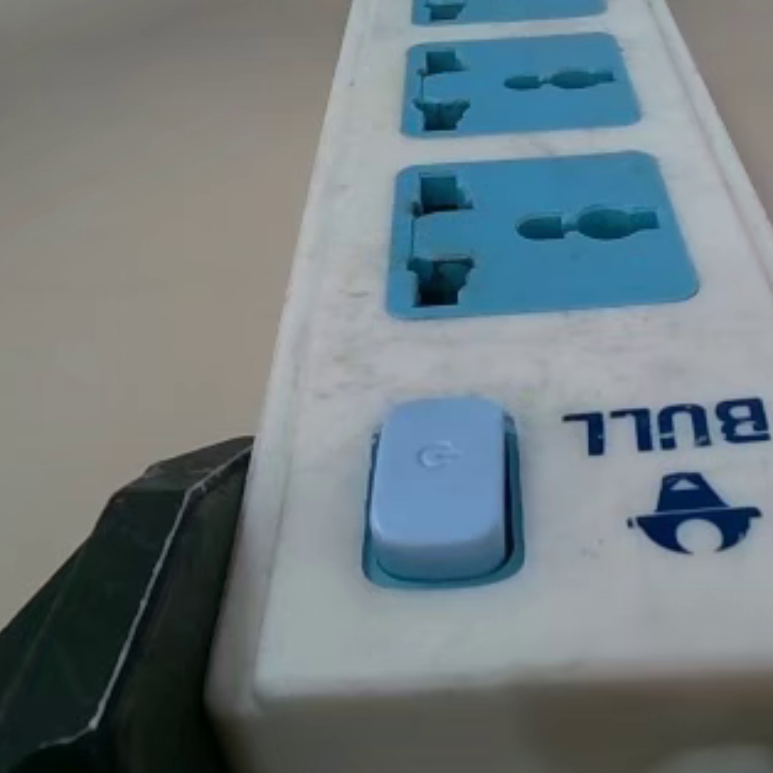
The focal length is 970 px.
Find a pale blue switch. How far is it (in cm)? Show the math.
Pixel: (436, 486)
Edges: (369, 491), (507, 488)
Size in the image = √((507 − 369)² + (491 − 488)²) = 138 px
Actual size ≈ 1.1 cm
Distance from the camera = focal length × actual size / size in the image = 970 × 1.1 / 138 = 7.7 cm
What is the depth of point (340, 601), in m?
0.07
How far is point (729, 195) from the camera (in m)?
0.12
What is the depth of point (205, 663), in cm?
7.1
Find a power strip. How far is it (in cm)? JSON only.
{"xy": [579, 584], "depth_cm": 7.3}
